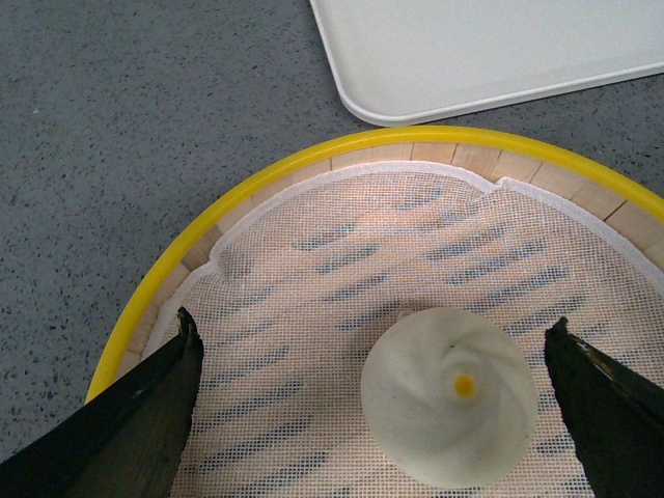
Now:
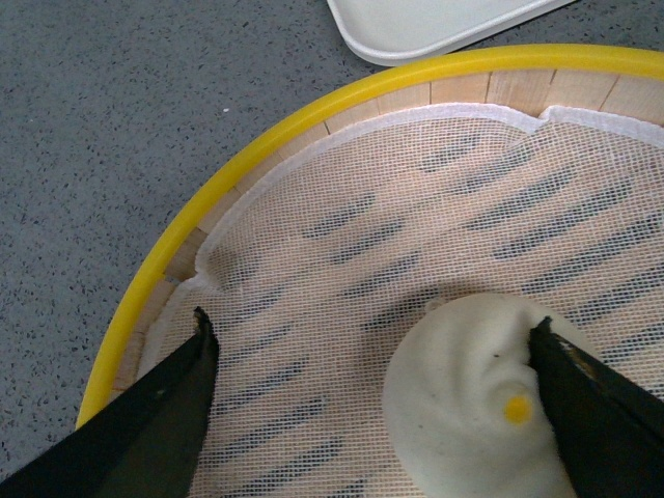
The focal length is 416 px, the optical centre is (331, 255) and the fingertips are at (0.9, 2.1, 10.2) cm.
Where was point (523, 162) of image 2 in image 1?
[480, 215]
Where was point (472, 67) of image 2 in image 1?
[445, 138]
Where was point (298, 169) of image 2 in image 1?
[307, 193]
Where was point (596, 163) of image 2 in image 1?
[531, 224]
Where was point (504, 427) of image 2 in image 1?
[454, 397]
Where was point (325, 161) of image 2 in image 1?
[329, 190]
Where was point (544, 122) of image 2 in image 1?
[498, 188]
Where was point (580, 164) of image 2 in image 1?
[520, 223]
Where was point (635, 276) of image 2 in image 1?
[551, 307]
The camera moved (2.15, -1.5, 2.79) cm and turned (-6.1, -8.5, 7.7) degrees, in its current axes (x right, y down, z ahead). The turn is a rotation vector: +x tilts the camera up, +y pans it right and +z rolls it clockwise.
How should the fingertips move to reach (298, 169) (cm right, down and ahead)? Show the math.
Same point in image 1: (307, 193)
Lens distortion: small
Without the rotation = (307, 193) rotated by (6.1, 8.5, -7.7) degrees = (358, 146)
Parallax in x = 358 - 298 = 60 px
Pixels from centre = 358 - 331 = 27 px
Depth = (focal length * move right - pixels from centre * move ahead) / parallax = (416 * 2.15 - 27 * 2.79) / 60 = (894.4 - 75.33) / 60 = 819.07 / 60 = 13.7 cm
Right of the camera = (x - centre x) * depth / focal length = (298 - 331) * 13.7 / 416 = -1.1 cm
Down from the camera = (y - centre y) * depth / focal length = (169 - 255) * 13.7 / 416 = -2.8 cm
Offset = (right, down, depth) - fingertips = (-1.1, -2.8, 13.7) - (0.9, 2.1, 10.2) = (-2.0, -4.9, 3.5) cm
If I closed now, would that point be between the fingertips? no
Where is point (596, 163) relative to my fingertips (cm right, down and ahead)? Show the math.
Same point in image 1: (531, 224)
Lens distortion: small
Without the rotation = (531, 224) rotated by (6.1, 8.5, -7.7) degrees = (608, 140)
Parallax in y = 140 - 163 = -23 px
Pixels from centre = 140 - 255 = -115 px
Depth = (focal length * move down - pixels from centre * move ahead) / parallax = (416 * (-1.5) - (-115) * 2.79) / (-23) = (-624 - (-320.85)) / (-23) = -303.15 / (-23) = 13.2 cm
Right of the camera = (x - centre x) * depth / focal length = (596 - 331) * 13.2 / 416 = 8.4 cm
Down from the camera = (y - centre y) * depth / focal length = (163 - 255) * 13.2 / 416 = -2.9 cm
Offset = (right, down, depth) - fingertips = (8.4, -2.9, 13.2) - (0.9, 2.1, 10.2) = (7.5, -5.0, 3.0) cm
If I closed now, would that point be between the fingertips? no
